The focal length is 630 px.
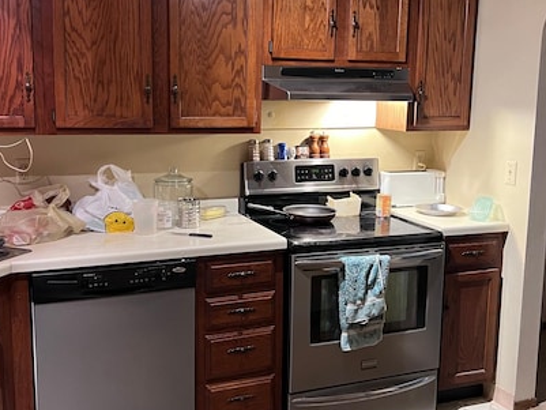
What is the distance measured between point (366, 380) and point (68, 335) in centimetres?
135

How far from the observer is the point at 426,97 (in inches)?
127

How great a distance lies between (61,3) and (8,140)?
2.32 feet

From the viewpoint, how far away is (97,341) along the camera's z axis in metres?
2.46

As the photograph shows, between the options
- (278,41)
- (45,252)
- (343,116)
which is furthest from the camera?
(343,116)

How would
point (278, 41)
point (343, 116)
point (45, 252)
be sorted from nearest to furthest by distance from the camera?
point (45, 252) < point (278, 41) < point (343, 116)

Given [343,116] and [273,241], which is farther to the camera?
[343,116]

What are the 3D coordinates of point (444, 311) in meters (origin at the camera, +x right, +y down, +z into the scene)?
(0.83, 0.51, 3.09)

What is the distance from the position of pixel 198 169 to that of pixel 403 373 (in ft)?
4.60

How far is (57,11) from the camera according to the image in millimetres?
2507

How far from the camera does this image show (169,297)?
254 cm

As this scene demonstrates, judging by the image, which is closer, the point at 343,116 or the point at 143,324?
the point at 143,324

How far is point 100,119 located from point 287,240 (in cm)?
95

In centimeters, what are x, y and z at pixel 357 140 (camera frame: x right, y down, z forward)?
(47, -36, 353)

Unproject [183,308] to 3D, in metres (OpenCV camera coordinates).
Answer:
(-0.36, 0.42, 2.57)

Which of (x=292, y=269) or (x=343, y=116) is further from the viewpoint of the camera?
(x=343, y=116)

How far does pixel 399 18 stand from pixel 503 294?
1474 mm

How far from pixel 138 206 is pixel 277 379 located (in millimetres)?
977

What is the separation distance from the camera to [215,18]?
2.76 metres

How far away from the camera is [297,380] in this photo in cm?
280

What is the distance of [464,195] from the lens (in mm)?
3445

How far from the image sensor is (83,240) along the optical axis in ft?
8.59

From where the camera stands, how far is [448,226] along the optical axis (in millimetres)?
3028
